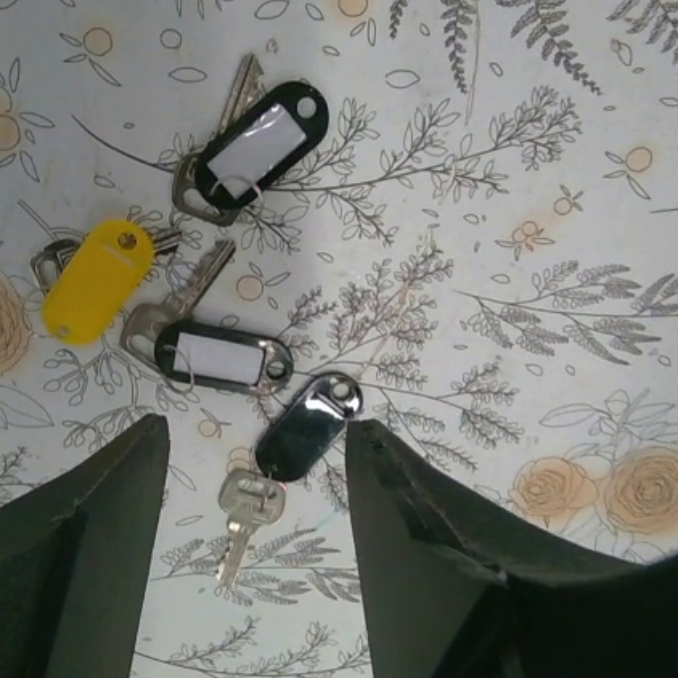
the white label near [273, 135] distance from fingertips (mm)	98
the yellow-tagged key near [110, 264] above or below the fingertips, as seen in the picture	above
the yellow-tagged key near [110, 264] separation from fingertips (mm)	88
